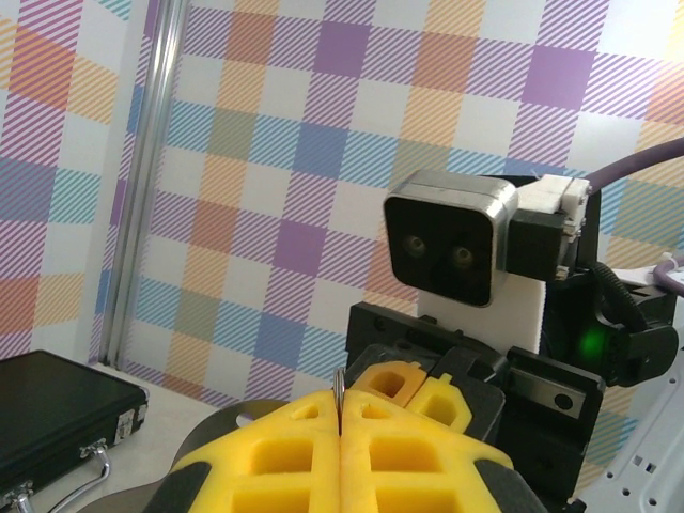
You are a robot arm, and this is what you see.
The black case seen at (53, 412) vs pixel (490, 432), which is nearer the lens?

Pixel (490, 432) is nearer the lens.

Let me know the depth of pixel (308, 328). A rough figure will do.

0.76 m from the camera.

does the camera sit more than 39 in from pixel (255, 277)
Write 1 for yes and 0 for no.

0

